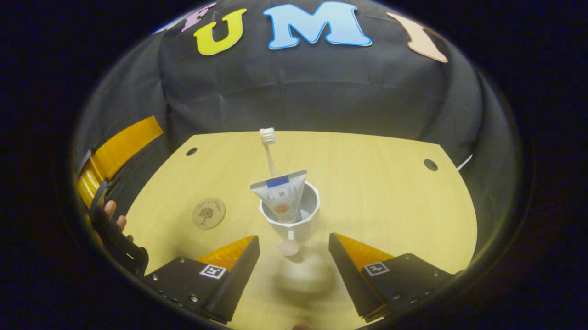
I'd like to know which is nearer the camera: the surface at x=411, y=156 or the surface at x=367, y=222.
=> the surface at x=367, y=222
Given 270 mm, is the surface at x=285, y=184 nearer the camera than that? Reply YES or NO.
=> YES
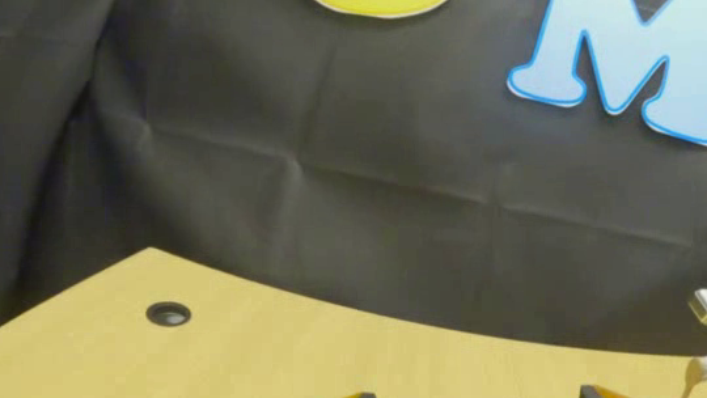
I'd like to know which is nearer the camera: the surface at x=563, y=9 or the surface at x=495, y=363.
=> the surface at x=495, y=363
Given 1000 mm, is the surface at x=299, y=317 nearer the camera than that? Reply YES or NO.
=> YES
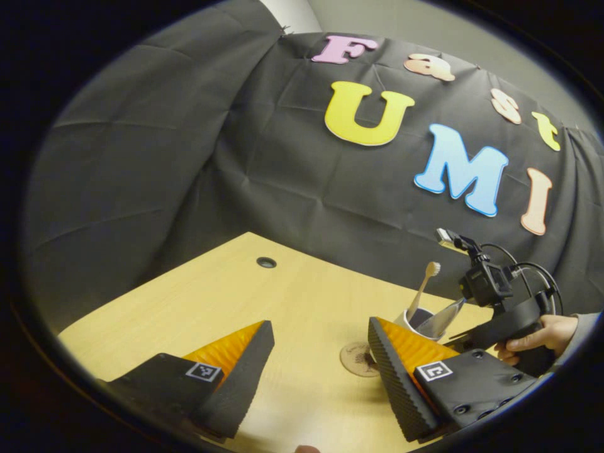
I'd like to know which is nearer the camera: the surface at x=250, y=299 or the surface at x=325, y=350.
=> the surface at x=325, y=350
Given 2000 mm, is the surface at x=247, y=138 nearer the camera than that? Reply YES or NO.
=> YES
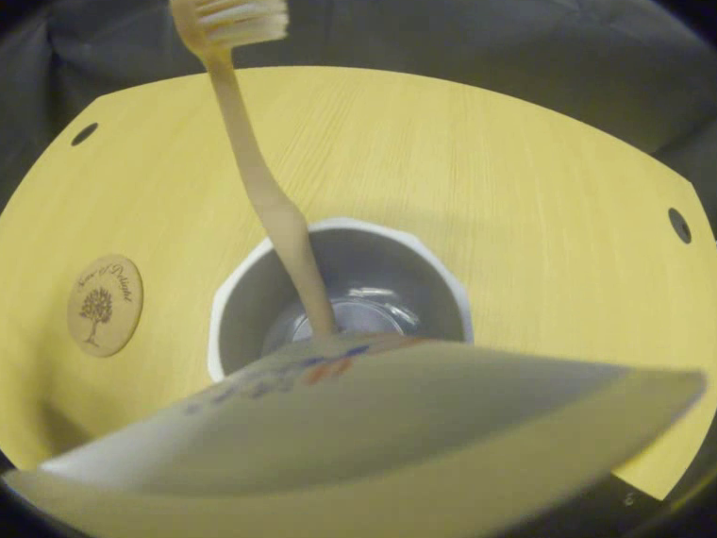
I'd like to know which is nearer the camera: the surface at x=176, y=110 or the surface at x=435, y=159.
=> the surface at x=435, y=159
Given 100 mm, is the surface at x=432, y=64 nearer the camera than that? Reply YES or NO.
=> NO
